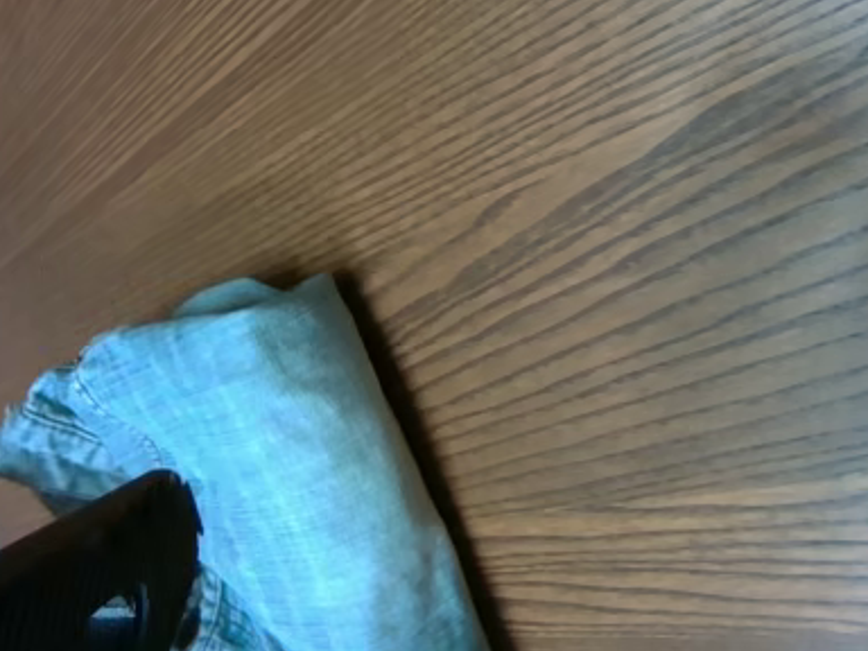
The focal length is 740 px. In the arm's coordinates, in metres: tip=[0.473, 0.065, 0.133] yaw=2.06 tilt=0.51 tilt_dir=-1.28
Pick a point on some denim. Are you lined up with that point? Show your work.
Denim: at (224, 394)
Where the gripper would land: (774, 225)
Gap right in the image ≈ -0.190 m
Gap up in the image ≈ -0.084 m
Image right, in the arm's axes = (cos(yaw), sin(yaw)) = (cos(2.06), sin(2.06)) = (-0.470, 0.883)
Image up, in the arm's axes = (-sin(yaw), cos(yaw)) = (-0.883, -0.470)
Move = gap right × image right + gap up × image up = -0.190 × (-0.470, 0.883) + (-0.084) × (-0.883, -0.470) = (0.163, -0.128) m
New position = tip + move = (0.473, 0.065) + (0.163, -0.128) = (0.636, -0.063) m
Distance to move = √(0.163² + (-0.128)²) = 0.207 m
Lined up (within 0.02 m)? 0.207 ≥ 0.02, so no
